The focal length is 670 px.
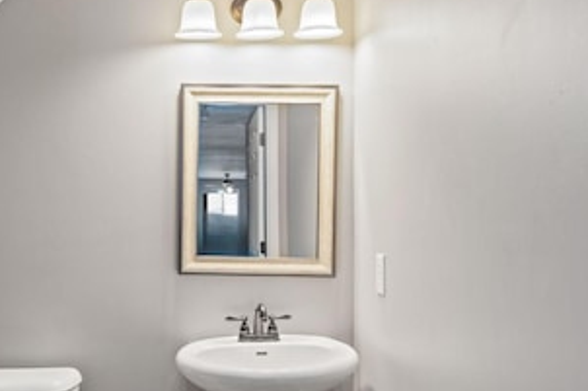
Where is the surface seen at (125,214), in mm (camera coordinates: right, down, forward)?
(-608, 70, 2364)

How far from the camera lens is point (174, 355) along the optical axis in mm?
2370

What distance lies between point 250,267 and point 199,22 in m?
0.87

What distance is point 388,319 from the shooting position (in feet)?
6.63

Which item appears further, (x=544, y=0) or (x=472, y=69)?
(x=472, y=69)

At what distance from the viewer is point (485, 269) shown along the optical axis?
1.34 metres

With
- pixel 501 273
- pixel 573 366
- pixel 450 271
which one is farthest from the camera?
pixel 450 271

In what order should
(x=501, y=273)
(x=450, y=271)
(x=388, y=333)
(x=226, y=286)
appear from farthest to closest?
(x=226, y=286), (x=388, y=333), (x=450, y=271), (x=501, y=273)

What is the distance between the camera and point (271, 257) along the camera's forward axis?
244 cm

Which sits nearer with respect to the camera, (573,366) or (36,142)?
(573,366)

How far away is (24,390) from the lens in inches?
81.3

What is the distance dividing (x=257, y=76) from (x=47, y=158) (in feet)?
2.67

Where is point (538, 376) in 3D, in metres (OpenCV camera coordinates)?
(0.38, 0.29, 1.12)

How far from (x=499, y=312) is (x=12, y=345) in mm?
1726

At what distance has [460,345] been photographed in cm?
146

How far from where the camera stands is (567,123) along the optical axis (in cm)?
106

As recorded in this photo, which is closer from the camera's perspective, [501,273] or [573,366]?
[573,366]

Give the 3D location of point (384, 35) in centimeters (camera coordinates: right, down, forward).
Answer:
(26, -47, 210)

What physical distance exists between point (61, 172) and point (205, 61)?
2.15 ft

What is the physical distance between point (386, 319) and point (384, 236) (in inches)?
9.8

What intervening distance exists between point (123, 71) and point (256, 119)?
1.67 ft

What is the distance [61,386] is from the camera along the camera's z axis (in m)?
2.11

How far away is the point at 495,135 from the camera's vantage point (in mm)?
1303
